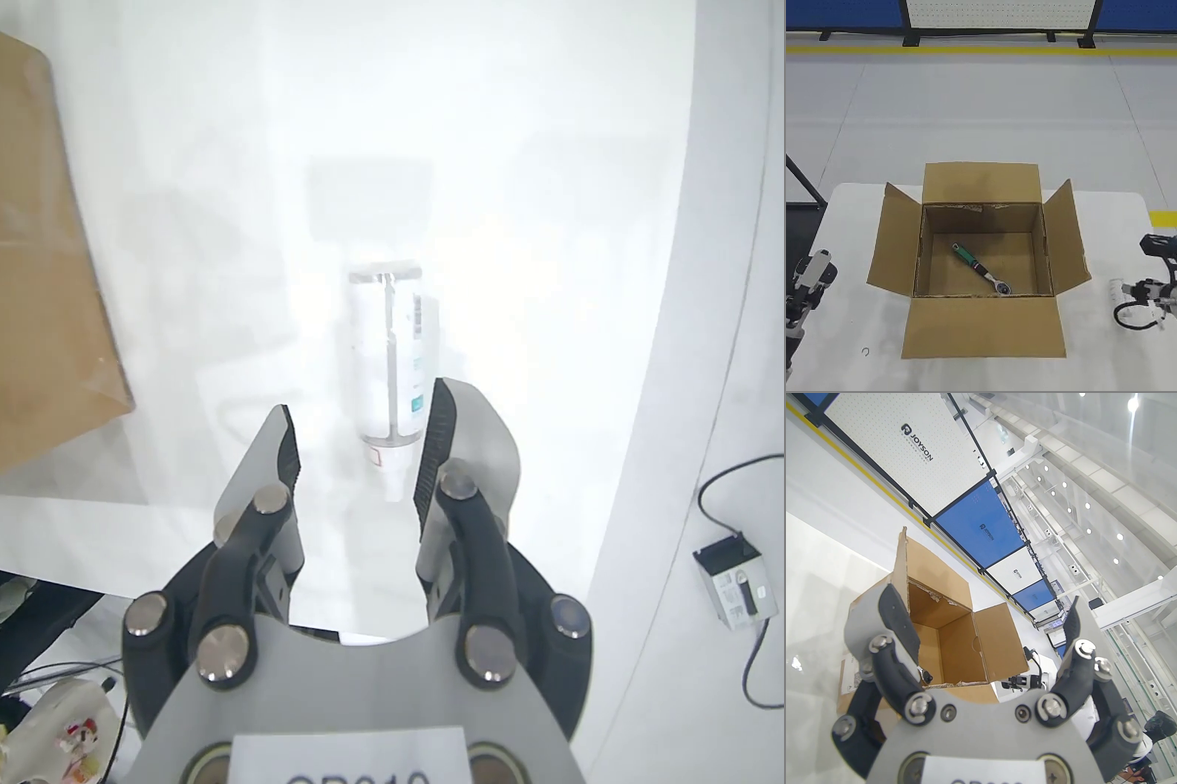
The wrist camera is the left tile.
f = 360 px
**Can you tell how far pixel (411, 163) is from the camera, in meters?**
0.189 meters

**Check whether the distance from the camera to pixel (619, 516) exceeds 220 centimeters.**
no

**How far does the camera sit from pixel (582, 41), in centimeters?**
16.2 centimeters

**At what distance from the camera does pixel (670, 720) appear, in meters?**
1.156 meters

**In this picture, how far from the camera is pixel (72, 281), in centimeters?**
22.2 centimeters

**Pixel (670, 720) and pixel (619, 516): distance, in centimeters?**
90.9 centimeters

